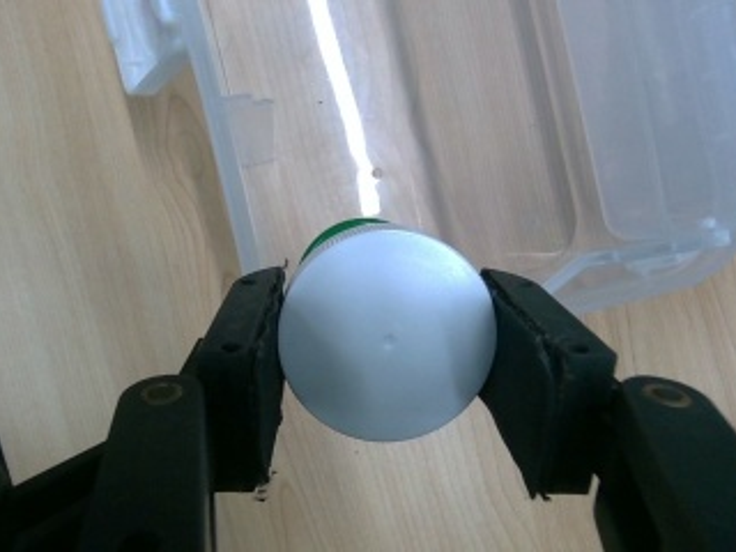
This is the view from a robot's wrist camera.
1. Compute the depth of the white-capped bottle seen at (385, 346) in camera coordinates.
8.8cm
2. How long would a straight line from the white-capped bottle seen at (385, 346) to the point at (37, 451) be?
24.6cm
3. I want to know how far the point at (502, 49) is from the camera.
28.3cm
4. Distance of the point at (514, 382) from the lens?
8.5cm
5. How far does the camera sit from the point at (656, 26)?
29.9cm
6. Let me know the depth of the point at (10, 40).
24.1cm
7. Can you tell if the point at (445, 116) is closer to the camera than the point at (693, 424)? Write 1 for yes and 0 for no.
0
